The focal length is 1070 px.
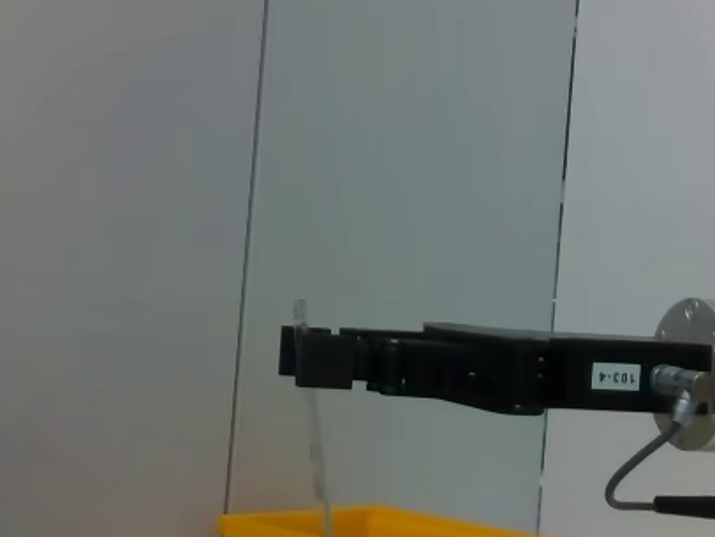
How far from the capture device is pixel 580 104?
97.3 cm

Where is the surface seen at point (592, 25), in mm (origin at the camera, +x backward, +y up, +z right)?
(-977, 213, 205)

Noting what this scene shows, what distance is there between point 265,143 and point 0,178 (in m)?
0.189

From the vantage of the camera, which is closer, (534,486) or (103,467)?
(103,467)

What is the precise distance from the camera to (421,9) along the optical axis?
78.3 centimetres

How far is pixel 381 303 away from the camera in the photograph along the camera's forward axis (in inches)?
29.38

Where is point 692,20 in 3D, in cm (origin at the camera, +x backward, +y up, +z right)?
(-92.8, 20.5, 27.6)

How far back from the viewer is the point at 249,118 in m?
0.636

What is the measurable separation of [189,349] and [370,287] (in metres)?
0.176

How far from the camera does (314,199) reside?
685mm

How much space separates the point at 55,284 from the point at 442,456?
1.277 ft

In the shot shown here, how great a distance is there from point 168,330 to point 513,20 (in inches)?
17.68

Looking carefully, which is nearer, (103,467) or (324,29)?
(103,467)

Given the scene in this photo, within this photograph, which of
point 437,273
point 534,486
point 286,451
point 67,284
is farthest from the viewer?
point 534,486

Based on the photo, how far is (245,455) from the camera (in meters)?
0.635

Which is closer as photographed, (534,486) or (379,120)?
(379,120)

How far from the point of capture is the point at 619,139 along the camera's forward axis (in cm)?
94.9

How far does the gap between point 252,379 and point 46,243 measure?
0.556ft

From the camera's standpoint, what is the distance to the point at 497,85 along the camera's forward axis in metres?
0.872

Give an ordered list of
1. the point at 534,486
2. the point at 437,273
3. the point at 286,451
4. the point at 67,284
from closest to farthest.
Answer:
the point at 67,284, the point at 286,451, the point at 437,273, the point at 534,486

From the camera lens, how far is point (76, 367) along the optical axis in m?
0.534

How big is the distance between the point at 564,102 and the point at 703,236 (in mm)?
171

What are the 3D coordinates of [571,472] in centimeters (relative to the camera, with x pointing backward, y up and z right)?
(-93.6, -17.8, 18.5)
